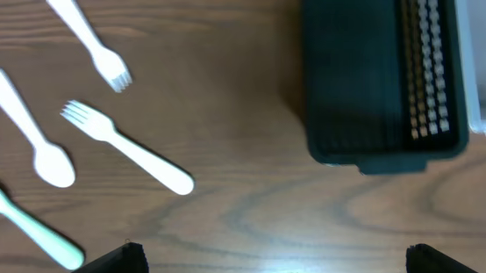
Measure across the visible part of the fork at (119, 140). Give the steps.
True size ≈ 17.5 cm
Edges: (65, 104), (193, 189)
Apparent size = √((193 - 65)² + (189 - 104)²) = 154 px
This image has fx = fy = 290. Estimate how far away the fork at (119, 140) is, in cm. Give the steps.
Depth = focal length · true size / apparent size = 290 · 17.5 / 154 = 33.0 cm
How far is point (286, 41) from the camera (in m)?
0.319
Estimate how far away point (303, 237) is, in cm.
30.4
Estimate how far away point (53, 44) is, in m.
0.322
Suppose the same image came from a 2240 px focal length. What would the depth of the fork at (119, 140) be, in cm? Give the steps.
Depth = focal length · true size / apparent size = 2240 · 17.5 / 154 = 254.5 cm
